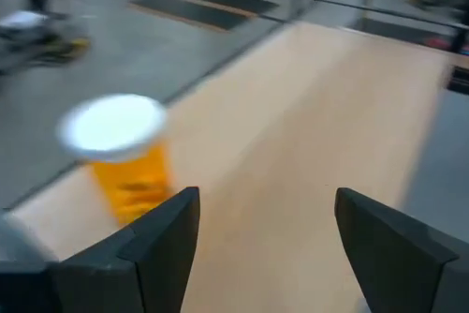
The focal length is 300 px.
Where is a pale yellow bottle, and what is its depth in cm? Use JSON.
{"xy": [112, 128], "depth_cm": 13.9}
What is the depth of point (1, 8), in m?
2.79
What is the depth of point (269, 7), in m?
3.14
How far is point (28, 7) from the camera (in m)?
2.89
